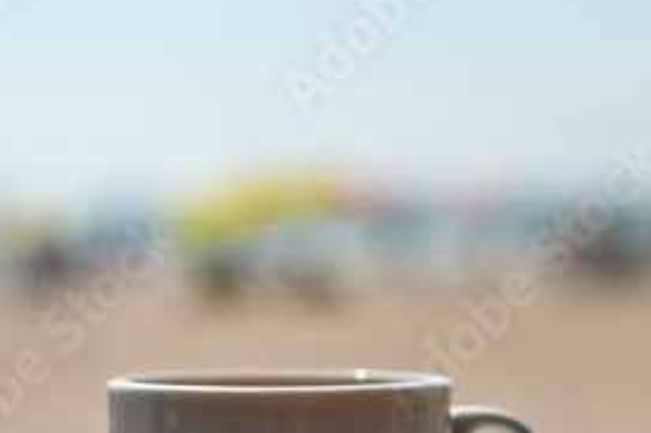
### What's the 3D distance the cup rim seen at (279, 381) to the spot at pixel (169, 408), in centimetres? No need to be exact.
Approx. 7 centimetres.

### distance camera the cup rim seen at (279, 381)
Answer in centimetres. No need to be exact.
Approx. 53 centimetres.

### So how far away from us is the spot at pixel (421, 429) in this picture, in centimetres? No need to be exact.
Approx. 47 centimetres.

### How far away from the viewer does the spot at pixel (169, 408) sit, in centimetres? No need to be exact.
Approx. 47 centimetres.

